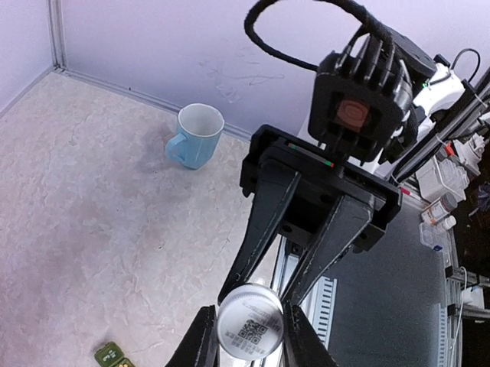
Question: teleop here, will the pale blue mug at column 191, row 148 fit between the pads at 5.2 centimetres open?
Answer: No

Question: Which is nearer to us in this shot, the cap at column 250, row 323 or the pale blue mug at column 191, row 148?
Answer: The cap

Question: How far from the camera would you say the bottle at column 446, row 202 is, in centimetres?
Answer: About 58.1 centimetres

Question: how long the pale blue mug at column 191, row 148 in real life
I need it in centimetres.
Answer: About 12.3 centimetres

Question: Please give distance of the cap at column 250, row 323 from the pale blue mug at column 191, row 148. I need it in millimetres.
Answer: About 406 millimetres

